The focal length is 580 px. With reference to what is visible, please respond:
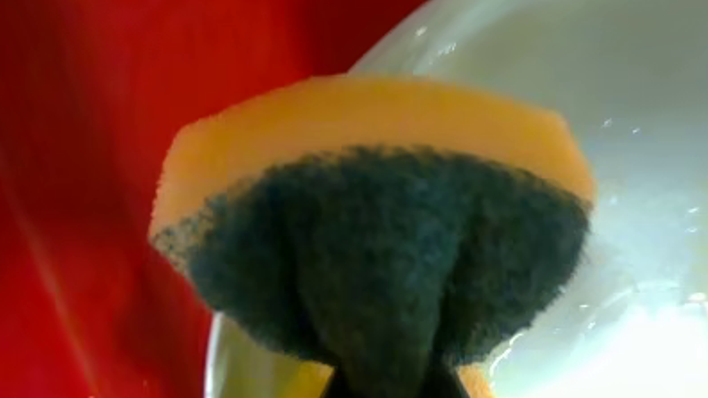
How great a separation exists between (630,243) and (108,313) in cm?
11.2

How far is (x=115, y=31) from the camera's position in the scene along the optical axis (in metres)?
0.110

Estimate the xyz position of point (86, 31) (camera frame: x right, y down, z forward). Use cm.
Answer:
(-4.9, -3.1, 10.9)

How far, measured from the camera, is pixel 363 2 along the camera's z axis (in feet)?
0.358

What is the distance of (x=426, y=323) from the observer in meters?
0.077

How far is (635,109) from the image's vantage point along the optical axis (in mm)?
114

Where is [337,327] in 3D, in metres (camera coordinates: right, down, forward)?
(-0.002, 0.016, 0.075)

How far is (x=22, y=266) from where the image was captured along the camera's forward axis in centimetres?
12.3

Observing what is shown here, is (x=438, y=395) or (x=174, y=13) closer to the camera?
(x=438, y=395)

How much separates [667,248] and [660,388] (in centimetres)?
3.6

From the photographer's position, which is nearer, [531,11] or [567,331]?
[531,11]

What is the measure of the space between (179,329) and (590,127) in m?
0.096

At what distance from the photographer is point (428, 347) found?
0.256 ft

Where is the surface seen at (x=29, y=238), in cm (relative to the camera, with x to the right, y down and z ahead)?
(-6.4, 0.8, 12.1)

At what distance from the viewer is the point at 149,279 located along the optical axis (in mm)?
125

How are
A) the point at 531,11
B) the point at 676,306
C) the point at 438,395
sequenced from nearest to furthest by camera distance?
the point at 438,395 → the point at 531,11 → the point at 676,306

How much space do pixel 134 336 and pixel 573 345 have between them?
96 mm

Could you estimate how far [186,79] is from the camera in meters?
0.113

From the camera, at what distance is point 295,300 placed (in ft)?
0.253

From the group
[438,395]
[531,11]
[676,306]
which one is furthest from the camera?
[676,306]

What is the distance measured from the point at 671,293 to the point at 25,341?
0.140 meters

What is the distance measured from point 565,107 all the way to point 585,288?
4.1 centimetres

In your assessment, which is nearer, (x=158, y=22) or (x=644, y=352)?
(x=158, y=22)
